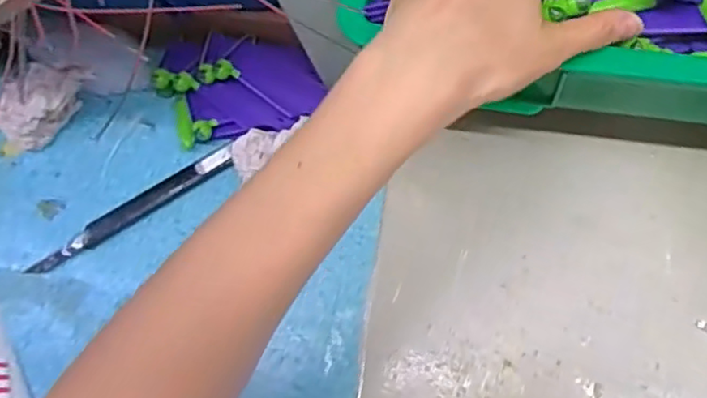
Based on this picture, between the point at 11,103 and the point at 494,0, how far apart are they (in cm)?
37.9

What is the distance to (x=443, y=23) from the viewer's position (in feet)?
0.883

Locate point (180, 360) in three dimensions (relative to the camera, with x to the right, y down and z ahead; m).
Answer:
(-0.062, 0.060, 0.266)

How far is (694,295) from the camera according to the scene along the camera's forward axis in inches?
15.56

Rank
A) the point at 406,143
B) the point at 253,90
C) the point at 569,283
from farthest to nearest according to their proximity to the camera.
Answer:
the point at 253,90, the point at 569,283, the point at 406,143

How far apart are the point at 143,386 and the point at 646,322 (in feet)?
0.972

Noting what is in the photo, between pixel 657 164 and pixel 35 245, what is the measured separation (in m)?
0.439

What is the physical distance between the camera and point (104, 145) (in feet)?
1.688

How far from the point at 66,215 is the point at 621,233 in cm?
39.0

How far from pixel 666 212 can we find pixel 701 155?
0.051 meters

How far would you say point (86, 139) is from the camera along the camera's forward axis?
0.519m

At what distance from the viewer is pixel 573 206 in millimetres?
430

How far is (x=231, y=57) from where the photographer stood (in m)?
0.477

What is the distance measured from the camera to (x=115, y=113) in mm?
519

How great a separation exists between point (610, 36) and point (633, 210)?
0.533 feet

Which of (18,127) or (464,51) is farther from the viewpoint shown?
(18,127)

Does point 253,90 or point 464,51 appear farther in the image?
point 253,90

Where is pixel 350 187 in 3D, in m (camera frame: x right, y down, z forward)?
(0.001, -0.005, 0.264)

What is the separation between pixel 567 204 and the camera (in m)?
0.431

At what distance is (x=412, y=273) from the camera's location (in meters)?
0.439

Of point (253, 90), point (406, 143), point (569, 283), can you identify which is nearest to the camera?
point (406, 143)

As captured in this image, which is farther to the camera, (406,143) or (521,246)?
(521,246)

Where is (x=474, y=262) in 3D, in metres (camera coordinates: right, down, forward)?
(0.085, 0.043, 0.434)
